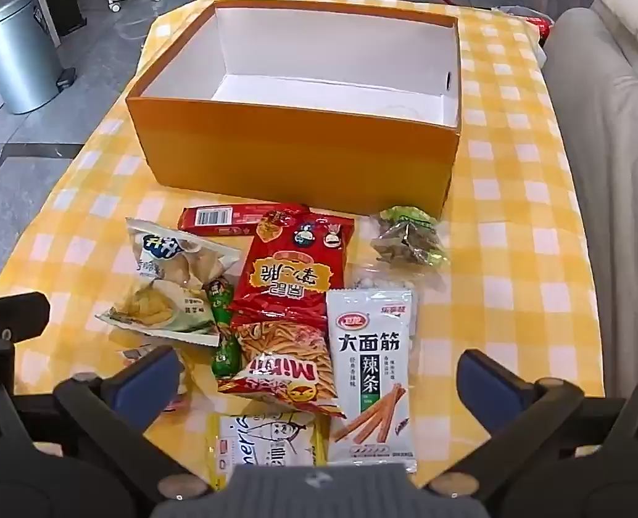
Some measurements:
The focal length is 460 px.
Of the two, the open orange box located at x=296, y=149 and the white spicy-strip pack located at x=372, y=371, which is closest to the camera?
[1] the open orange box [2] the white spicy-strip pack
2

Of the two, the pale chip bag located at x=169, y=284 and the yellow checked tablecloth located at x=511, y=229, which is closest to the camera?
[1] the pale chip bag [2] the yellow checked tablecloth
1

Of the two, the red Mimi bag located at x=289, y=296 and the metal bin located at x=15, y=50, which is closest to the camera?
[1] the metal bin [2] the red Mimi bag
2

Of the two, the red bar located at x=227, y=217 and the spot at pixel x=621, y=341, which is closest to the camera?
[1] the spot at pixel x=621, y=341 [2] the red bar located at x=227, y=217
2

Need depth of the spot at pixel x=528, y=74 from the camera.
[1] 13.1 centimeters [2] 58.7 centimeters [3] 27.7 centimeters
2

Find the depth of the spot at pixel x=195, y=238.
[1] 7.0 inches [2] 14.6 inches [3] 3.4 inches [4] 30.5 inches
2

